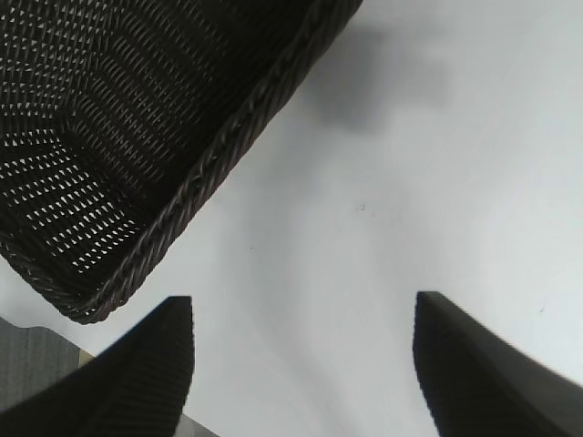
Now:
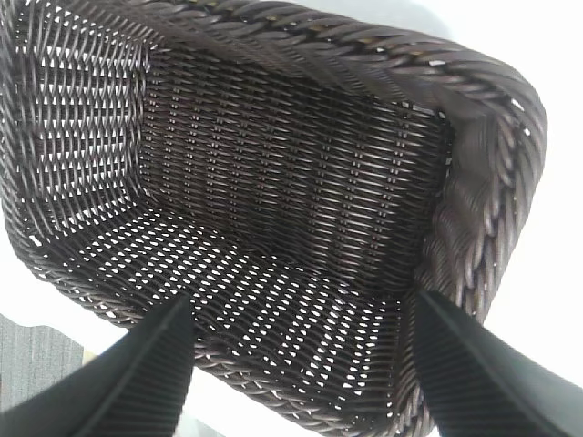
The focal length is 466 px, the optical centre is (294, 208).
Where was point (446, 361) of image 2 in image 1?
on the gripper
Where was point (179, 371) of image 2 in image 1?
on the gripper
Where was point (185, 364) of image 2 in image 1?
on the gripper
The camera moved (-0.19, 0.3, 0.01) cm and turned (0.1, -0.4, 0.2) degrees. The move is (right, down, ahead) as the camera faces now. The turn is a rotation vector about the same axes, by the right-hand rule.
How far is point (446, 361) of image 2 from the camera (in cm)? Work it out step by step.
Same point in image 1: it moves with the camera, so can't triangulate
Depth by eye ≈ 10.0 cm
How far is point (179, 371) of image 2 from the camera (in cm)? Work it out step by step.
Same point in image 1: it moves with the camera, so can't triangulate
Depth by eye ≈ 10.9 cm
